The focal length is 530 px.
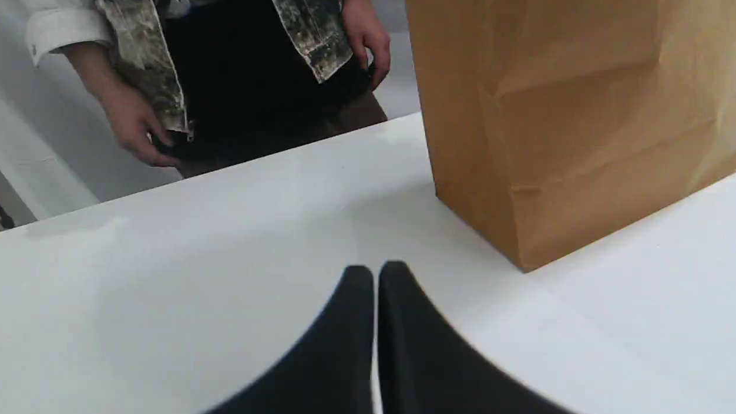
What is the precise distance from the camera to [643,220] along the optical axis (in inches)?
16.49

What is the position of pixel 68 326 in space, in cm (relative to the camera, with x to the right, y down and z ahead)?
(-26.9, 10.7, 48.4)

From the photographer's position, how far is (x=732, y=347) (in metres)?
0.311

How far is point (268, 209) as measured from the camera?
1.884 ft

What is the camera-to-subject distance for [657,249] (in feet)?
1.280

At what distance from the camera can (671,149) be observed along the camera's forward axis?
0.389 metres

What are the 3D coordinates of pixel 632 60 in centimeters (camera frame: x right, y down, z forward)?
(16.6, -9.3, 33.3)

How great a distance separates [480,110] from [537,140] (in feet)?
0.146

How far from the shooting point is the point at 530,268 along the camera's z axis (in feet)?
1.314

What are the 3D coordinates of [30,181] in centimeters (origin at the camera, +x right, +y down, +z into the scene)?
(-68.9, -5.2, 108.2)

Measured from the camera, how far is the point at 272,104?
86.2 centimetres

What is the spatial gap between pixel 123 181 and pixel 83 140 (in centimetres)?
12.2

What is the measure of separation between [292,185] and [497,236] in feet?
0.896

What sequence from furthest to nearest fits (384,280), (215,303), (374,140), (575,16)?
(374,140)
(215,303)
(575,16)
(384,280)

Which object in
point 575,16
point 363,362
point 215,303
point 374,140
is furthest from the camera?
point 374,140

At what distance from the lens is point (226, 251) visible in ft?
1.719

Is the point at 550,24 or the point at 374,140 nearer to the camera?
the point at 550,24

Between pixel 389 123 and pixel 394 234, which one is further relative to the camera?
pixel 389 123

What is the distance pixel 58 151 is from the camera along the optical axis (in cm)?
109.5

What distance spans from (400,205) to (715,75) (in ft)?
0.895

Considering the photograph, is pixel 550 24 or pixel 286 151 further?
pixel 286 151

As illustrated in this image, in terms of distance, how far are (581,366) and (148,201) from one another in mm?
539

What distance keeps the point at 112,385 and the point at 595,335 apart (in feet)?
1.131
